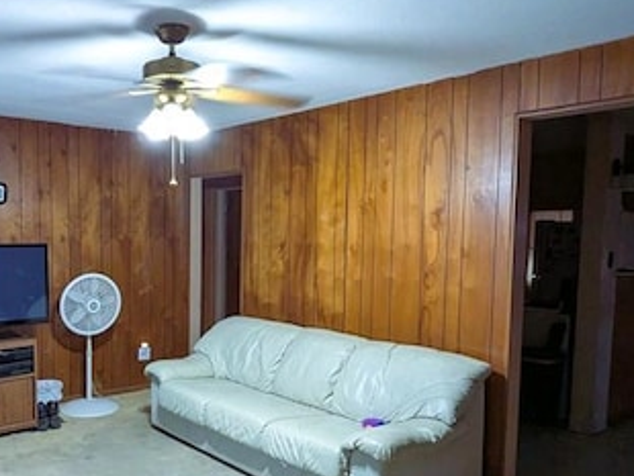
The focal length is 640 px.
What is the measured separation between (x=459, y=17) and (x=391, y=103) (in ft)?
4.45

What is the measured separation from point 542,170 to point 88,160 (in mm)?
3782

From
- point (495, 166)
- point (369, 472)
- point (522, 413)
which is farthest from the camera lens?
point (522, 413)

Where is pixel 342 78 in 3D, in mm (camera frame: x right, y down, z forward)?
(118, -875, 3648)

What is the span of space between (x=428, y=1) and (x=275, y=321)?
9.12 ft

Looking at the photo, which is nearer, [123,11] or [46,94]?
[123,11]

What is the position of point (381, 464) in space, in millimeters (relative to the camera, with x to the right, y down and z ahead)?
(282, 1043, 2911)

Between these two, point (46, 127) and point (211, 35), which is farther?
point (46, 127)

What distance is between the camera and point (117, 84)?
360 cm

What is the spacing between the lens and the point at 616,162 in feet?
16.0

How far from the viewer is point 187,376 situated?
4.33 metres

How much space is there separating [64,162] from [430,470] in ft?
11.8

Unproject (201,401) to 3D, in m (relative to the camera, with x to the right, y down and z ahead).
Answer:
(-0.73, 1.03, 3.85)

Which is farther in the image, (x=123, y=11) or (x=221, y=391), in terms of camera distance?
(x=221, y=391)

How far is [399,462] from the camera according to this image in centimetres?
297

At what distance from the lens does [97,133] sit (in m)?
5.15

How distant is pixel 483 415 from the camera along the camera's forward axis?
11.6 feet

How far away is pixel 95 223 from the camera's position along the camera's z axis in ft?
16.9

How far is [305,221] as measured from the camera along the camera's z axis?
458 centimetres

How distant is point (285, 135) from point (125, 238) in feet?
5.70

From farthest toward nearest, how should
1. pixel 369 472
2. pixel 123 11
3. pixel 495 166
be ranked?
1. pixel 495 166
2. pixel 369 472
3. pixel 123 11

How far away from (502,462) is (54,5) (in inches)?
122

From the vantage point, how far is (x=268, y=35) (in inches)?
110
